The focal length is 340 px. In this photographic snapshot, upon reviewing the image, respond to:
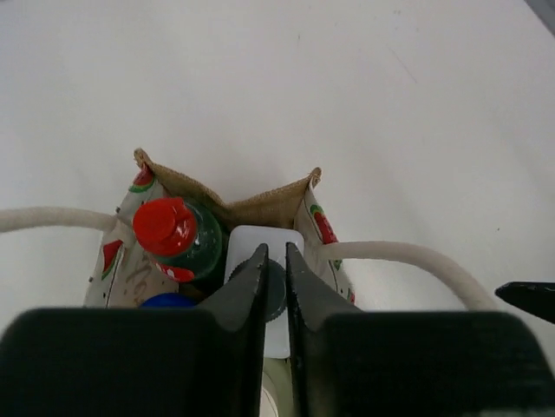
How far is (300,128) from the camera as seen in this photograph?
0.39m

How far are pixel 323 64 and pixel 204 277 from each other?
31.9 centimetres

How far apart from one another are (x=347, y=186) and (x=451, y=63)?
21.6 cm

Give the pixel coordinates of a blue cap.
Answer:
(169, 302)

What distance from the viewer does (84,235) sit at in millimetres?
347

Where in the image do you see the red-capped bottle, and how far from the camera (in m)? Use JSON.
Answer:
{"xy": [164, 225], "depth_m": 0.160}

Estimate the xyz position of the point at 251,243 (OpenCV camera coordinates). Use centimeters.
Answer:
(-1.7, 1.9, 19.5)

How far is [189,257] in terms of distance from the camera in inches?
7.22

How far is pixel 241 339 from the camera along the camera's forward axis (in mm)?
61

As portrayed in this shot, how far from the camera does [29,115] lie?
377mm

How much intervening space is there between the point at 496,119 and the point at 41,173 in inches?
20.65

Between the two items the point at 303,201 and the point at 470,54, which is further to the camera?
the point at 470,54

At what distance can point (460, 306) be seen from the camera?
0.35 metres

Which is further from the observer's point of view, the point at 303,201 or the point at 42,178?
the point at 42,178

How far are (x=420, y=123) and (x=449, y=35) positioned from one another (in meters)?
0.14

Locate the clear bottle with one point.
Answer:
(246, 246)

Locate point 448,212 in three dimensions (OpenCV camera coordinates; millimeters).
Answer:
(186, 1, 373)

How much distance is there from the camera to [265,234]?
19.7cm

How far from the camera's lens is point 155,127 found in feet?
1.25

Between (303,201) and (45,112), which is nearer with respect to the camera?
(303,201)
